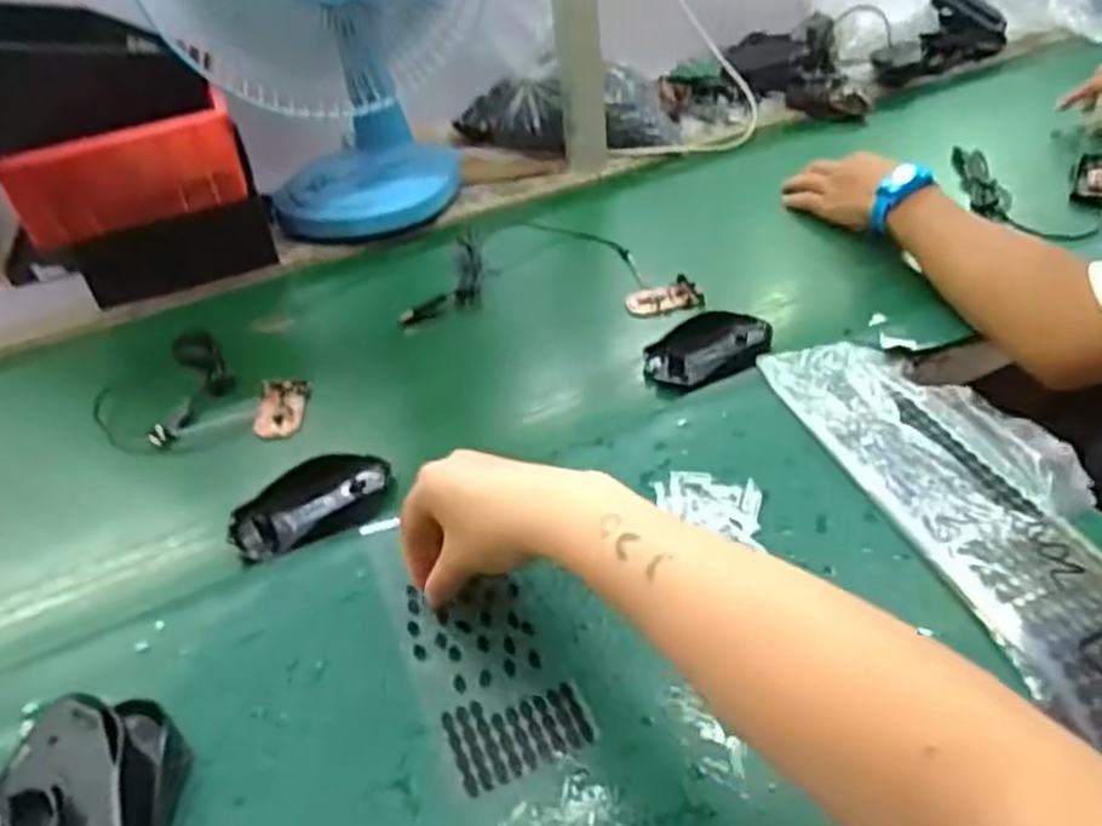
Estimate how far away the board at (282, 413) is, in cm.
67.0
